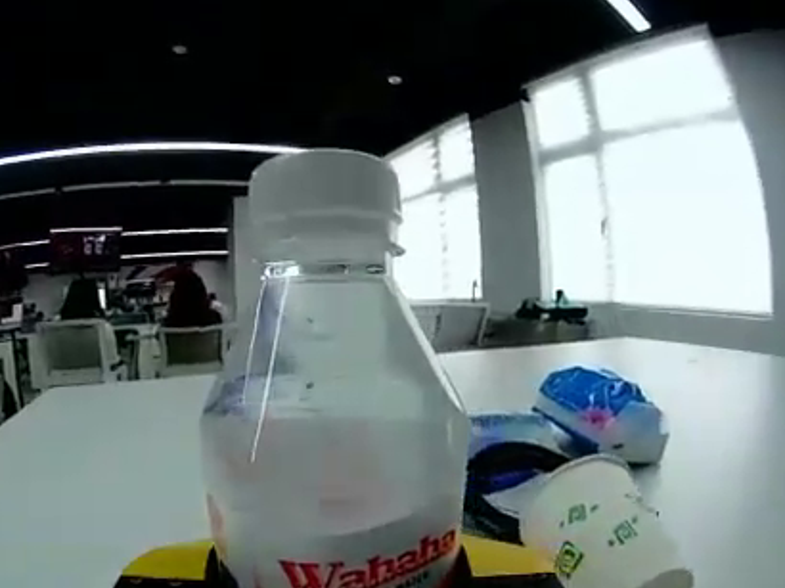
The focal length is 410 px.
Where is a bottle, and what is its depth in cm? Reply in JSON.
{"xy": [334, 431], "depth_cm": 7.6}
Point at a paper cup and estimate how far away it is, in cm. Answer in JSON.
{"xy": [588, 520], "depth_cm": 14.4}
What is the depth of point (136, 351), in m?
2.766
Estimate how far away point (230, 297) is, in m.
5.453
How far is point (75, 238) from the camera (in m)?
2.885
